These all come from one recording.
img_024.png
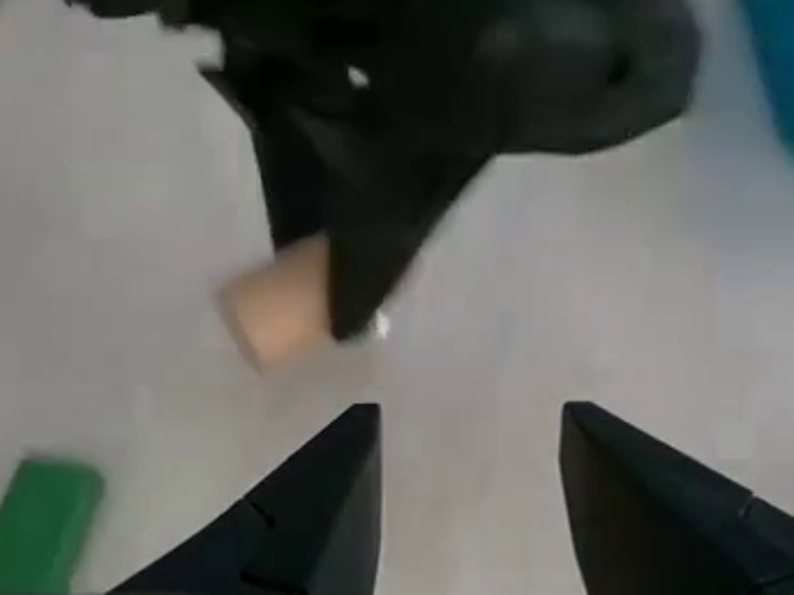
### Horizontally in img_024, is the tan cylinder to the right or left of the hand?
Left

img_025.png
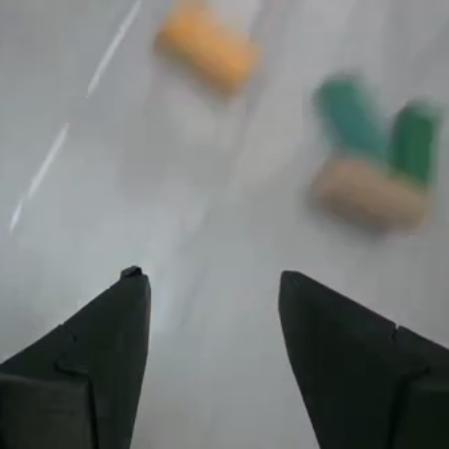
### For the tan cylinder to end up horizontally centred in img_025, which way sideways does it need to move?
Left

